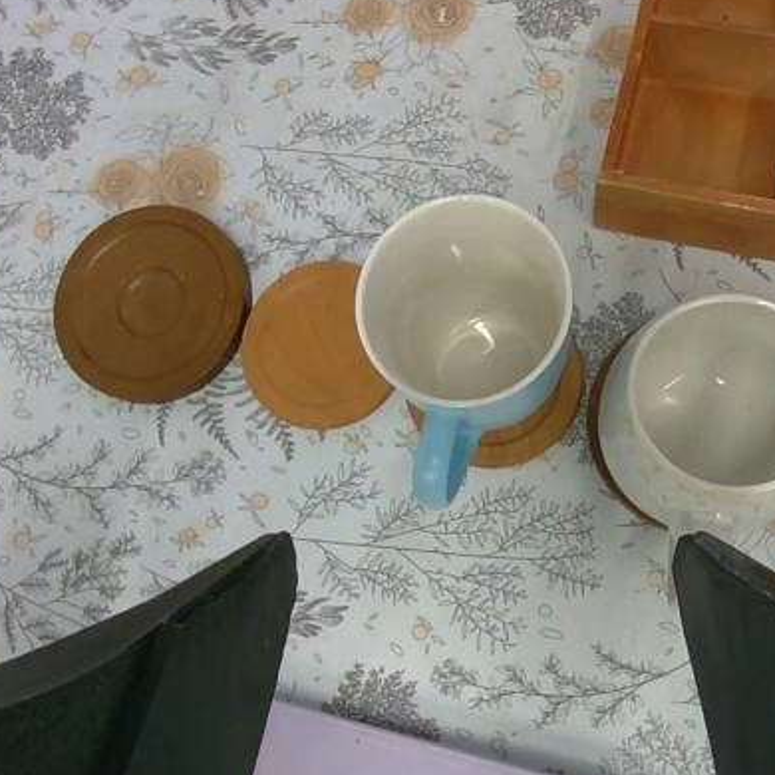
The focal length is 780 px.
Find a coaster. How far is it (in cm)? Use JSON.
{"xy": [152, 303], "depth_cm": 41.8}
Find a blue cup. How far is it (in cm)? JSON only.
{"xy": [465, 293], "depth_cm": 36.2}
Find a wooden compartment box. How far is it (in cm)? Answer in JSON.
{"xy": [774, 138], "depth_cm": 39.4}
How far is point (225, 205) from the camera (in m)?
0.43
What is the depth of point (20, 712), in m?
0.07
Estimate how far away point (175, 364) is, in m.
0.41
